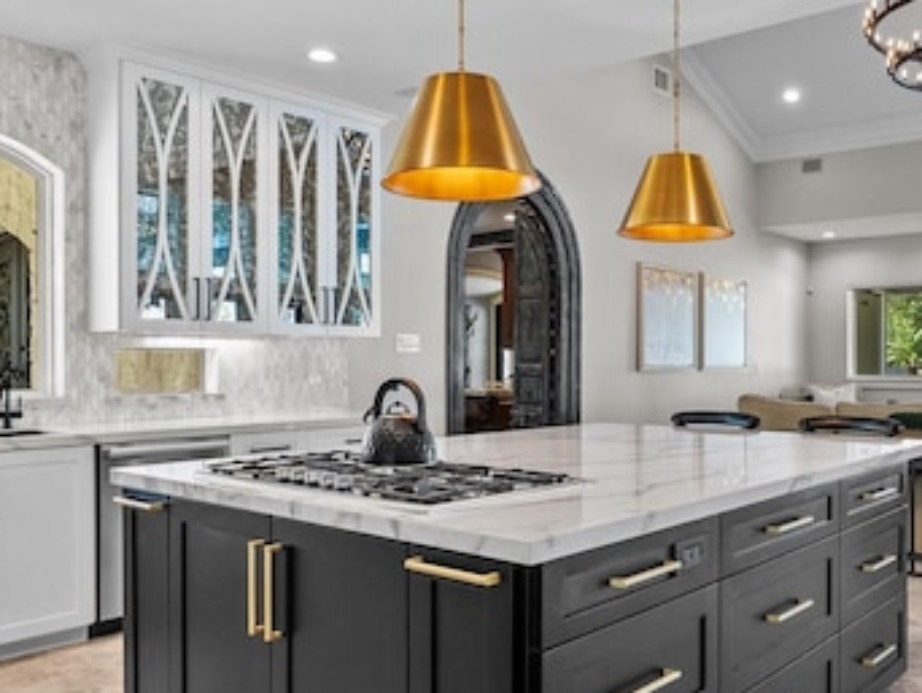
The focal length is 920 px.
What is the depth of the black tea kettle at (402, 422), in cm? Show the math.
Endpoints: (398, 377), (398, 465)
True size ≈ 23.5 cm
Apparent size = 465 − 377 = 88 px
Distance = focal length × true size / apparent size = 920 × 23.5 / 88 = 245.7 cm
